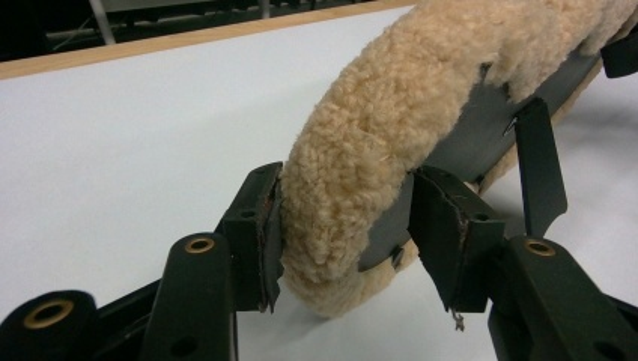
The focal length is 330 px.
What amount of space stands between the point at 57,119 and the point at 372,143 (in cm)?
26.0

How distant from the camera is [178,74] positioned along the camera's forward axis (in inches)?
12.00

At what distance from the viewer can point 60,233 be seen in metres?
0.173

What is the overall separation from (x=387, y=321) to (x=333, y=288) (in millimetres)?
64

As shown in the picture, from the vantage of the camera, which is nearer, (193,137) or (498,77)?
(498,77)

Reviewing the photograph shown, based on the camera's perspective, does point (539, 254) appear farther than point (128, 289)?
No

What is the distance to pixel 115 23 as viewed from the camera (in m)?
1.747

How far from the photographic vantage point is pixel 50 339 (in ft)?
0.160

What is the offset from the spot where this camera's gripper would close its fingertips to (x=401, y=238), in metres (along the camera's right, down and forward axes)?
(0.031, 0.021, 0.047)

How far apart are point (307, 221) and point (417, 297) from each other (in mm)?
103

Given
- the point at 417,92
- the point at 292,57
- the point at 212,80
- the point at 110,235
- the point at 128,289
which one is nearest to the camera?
the point at 417,92

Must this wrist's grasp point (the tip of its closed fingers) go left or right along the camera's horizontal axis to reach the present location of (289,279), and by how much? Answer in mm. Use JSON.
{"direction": "left", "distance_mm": 19}

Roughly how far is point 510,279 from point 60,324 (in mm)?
80

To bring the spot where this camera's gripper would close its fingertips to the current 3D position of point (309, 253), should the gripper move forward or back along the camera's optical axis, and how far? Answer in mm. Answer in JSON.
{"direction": "back", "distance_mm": 21}

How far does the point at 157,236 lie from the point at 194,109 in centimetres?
12.8

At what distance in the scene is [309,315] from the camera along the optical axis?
15.3 cm

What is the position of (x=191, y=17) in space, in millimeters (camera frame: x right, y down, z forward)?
(-777, -1000, 1981)

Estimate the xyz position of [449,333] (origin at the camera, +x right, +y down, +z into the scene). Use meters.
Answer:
(0.061, 0.071, 0.152)

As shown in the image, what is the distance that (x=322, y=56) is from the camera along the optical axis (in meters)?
0.360

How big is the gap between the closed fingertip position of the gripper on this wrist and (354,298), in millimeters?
60

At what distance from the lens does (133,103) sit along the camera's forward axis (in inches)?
10.45

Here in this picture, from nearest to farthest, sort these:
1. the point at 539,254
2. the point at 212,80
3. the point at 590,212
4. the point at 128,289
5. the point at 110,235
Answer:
the point at 539,254
the point at 128,289
the point at 110,235
the point at 590,212
the point at 212,80

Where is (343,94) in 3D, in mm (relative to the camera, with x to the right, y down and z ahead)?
(7, -25, 92)

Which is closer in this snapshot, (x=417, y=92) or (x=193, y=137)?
(x=417, y=92)

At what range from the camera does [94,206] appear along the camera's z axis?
0.615 feet

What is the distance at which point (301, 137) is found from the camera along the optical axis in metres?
0.091

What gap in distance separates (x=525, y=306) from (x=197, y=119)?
0.248m
